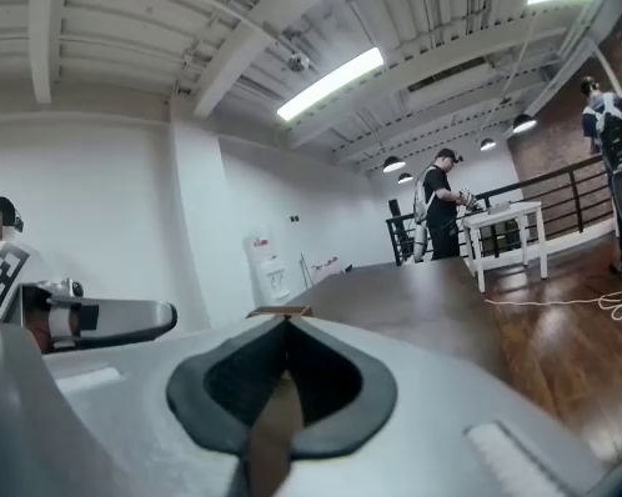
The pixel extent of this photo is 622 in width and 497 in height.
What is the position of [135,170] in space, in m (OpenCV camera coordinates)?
(-1.648, -0.704, 1.228)

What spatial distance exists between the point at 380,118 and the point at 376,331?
4110 mm

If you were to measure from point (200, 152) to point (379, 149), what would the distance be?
15.589ft

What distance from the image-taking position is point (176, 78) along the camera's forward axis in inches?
46.14

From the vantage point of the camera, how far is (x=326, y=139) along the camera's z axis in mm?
3665

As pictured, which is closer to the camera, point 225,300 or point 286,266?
point 225,300

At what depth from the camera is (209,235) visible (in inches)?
63.58

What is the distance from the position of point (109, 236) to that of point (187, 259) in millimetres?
741

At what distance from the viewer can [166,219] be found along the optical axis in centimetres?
148.4

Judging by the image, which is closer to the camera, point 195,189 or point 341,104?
point 195,189

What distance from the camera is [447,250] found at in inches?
64.05

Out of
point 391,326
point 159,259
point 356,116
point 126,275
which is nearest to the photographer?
point 391,326

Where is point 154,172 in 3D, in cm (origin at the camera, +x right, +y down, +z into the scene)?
(-153.3, -71.6, 137.6)

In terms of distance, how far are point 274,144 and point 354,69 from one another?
1.789 metres

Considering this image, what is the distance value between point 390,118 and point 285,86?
251.5cm

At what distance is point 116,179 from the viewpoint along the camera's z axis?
109.1cm

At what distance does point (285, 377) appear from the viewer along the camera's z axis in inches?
16.17

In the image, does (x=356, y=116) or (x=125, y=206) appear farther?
(x=356, y=116)

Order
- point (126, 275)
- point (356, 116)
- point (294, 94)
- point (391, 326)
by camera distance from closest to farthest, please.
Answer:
point (391, 326) < point (126, 275) < point (294, 94) < point (356, 116)

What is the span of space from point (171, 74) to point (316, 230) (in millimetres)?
3088

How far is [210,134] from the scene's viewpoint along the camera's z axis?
5.481 ft

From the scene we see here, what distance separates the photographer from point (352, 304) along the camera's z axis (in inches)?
30.39

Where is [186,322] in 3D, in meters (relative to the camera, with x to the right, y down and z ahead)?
(-1.174, 0.759, 1.558)
